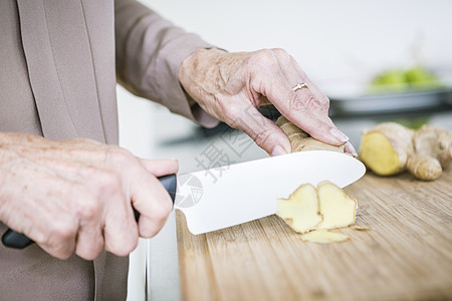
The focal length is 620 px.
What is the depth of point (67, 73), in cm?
50.3
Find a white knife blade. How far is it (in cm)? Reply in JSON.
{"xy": [255, 187], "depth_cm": 47.9}
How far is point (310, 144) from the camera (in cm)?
49.6
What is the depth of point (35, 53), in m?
0.462
